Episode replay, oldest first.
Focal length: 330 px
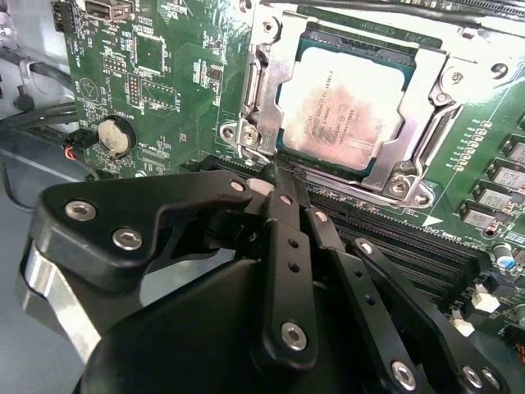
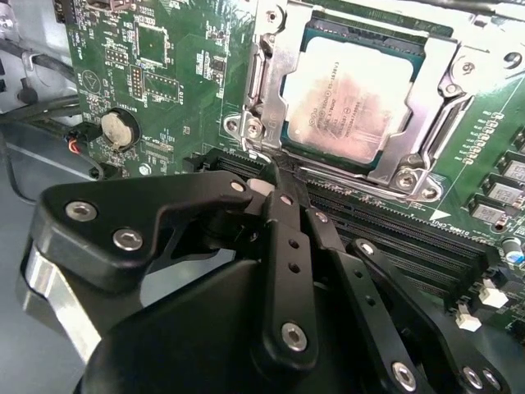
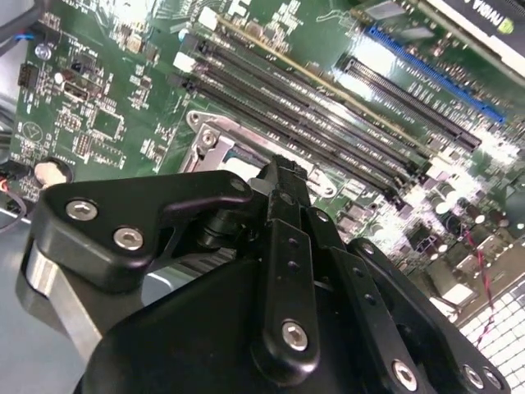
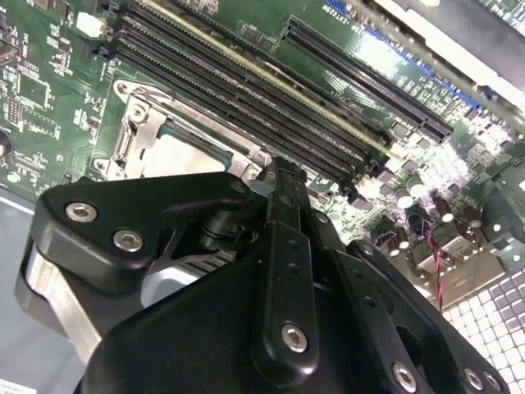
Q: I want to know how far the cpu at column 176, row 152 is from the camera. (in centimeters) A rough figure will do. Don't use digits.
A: eighteen centimetres
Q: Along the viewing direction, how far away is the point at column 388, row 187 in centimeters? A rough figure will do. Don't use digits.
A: eighteen centimetres
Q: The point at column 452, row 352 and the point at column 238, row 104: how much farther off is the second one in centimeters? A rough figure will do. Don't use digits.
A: eight centimetres
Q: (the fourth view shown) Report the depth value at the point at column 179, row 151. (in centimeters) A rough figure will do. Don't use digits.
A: eighteen centimetres
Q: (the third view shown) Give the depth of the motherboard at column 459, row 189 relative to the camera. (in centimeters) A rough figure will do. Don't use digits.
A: twenty centimetres
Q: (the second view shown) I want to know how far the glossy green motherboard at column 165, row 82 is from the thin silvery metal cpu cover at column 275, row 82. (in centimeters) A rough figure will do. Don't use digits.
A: six centimetres
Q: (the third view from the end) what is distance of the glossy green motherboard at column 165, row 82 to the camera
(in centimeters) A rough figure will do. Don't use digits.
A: sixteen centimetres
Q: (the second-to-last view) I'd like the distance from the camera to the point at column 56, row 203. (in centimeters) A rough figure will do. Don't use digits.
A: seven centimetres
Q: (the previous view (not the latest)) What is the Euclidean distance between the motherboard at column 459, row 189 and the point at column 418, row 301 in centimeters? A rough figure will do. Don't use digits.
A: fourteen centimetres
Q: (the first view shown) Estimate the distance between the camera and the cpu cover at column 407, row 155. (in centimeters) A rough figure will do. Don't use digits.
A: thirteen centimetres
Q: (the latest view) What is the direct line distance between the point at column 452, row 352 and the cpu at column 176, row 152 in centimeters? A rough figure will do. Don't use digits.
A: fifteen centimetres
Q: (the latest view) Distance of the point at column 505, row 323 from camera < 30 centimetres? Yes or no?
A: yes
